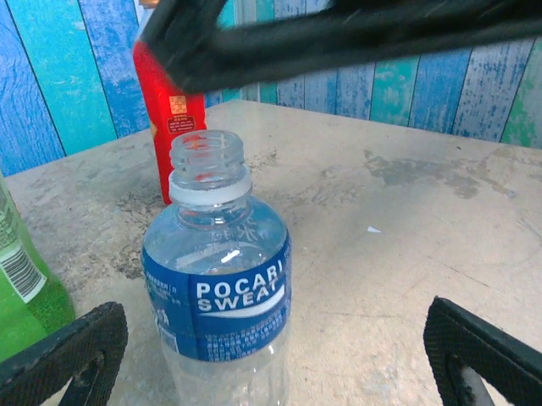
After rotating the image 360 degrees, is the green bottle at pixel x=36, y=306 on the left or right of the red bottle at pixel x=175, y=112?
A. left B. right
A
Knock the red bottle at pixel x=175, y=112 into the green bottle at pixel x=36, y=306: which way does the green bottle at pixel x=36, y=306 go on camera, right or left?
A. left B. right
A
